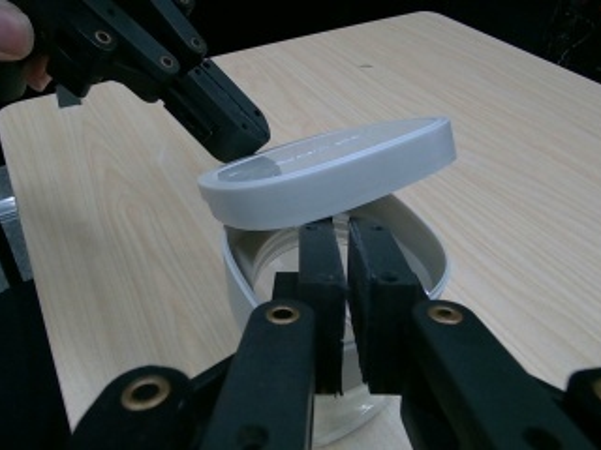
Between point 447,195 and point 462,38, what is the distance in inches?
13.42

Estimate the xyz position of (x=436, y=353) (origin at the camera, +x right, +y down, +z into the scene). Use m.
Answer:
(0.021, 0.020, 0.062)

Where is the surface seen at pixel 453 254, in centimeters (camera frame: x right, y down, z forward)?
(10.6, 2.0, 28.1)

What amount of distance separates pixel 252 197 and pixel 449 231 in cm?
23.4

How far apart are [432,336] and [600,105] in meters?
0.497

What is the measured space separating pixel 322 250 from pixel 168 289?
19.2cm

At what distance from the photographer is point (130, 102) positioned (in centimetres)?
41.0

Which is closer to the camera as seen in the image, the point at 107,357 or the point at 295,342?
the point at 295,342

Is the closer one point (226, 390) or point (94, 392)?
point (226, 390)

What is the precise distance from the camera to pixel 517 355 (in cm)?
22.9

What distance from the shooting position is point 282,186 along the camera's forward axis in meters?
0.094

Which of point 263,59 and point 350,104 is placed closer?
point 350,104

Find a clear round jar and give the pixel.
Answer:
[280, 255]

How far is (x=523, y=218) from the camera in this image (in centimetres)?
30.8

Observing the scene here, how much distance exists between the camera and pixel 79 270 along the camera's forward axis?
0.870 feet

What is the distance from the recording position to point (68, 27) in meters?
0.132

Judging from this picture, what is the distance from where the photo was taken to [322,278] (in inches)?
3.10

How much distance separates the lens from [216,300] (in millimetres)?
251
